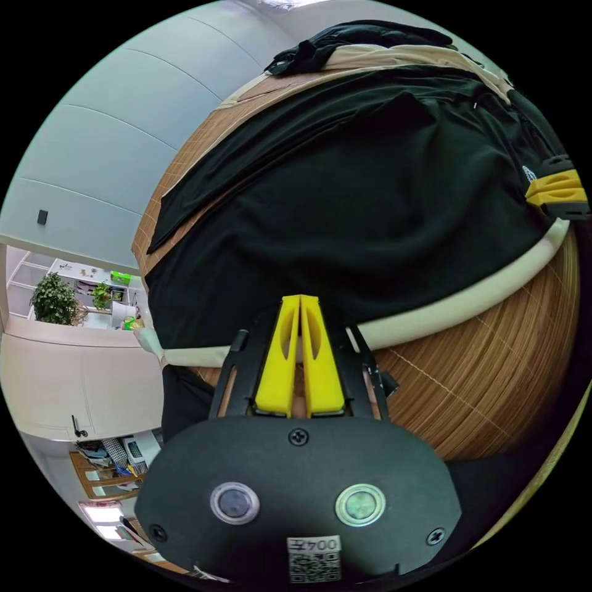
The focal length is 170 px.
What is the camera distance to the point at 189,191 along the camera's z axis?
39.0 centimetres

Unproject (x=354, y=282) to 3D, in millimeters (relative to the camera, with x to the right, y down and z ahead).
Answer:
(55, -18, 167)

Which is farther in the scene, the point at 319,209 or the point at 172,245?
the point at 172,245

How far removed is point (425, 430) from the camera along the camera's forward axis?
128mm

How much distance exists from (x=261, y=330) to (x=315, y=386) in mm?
43

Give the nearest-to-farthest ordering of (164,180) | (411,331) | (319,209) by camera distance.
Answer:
(411,331)
(319,209)
(164,180)

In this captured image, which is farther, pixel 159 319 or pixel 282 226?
pixel 159 319

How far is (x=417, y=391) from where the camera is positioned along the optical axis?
14.0cm

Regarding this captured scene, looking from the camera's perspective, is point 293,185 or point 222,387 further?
point 293,185

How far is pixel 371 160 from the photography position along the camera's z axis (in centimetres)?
16.7

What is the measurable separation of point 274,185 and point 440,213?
0.751 feet

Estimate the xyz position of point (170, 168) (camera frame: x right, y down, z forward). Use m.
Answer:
(-0.596, -0.614, 0.525)

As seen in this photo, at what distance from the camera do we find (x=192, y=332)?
0.285 m

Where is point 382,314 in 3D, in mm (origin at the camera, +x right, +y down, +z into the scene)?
(78, 12, 151)

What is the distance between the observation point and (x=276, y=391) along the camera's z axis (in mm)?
65

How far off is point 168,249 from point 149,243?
0.828 feet

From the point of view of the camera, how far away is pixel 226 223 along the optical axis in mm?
272

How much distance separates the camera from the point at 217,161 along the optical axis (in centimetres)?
33.6

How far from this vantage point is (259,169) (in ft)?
0.820

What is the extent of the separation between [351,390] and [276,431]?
35mm

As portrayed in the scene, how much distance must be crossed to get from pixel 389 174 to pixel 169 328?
0.487 meters

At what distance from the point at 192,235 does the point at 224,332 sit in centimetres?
24.1

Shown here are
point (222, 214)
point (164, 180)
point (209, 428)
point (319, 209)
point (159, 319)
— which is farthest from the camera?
point (164, 180)
